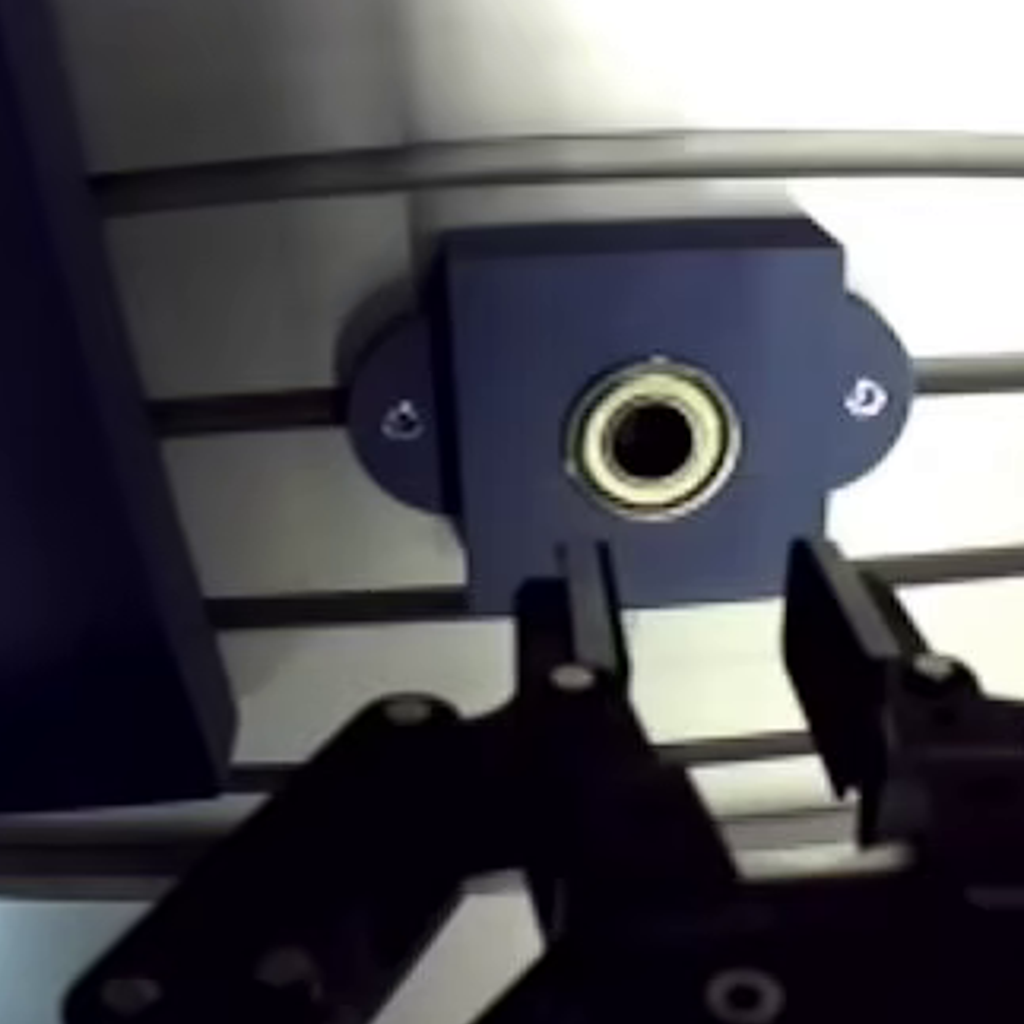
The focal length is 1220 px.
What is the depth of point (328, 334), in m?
0.248
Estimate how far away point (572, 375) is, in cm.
22.7
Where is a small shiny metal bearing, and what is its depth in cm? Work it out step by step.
Pixel: (654, 423)
Endpoints: (594, 499), (713, 380)
Apparent span = sqrt((713 - 594)^2 + (499 - 380)^2) = 168 px
Real span ≈ 3.3 cm
Depth = focal length * real span / apparent span = 1220 * 3.3 / 168 = 24.0 cm
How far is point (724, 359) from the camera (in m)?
0.227
